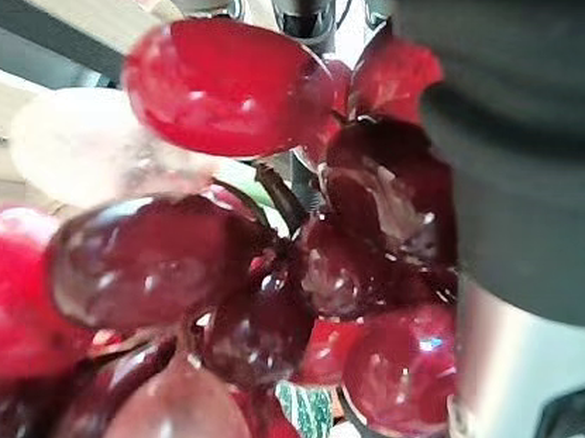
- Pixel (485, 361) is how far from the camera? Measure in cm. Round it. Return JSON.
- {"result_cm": 7}
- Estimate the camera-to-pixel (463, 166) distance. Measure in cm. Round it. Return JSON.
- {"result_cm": 6}
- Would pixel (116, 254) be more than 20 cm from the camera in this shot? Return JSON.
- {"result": false}
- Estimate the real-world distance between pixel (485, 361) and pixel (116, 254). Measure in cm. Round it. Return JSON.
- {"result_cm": 7}
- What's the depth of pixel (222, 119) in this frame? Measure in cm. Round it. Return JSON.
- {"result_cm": 9}
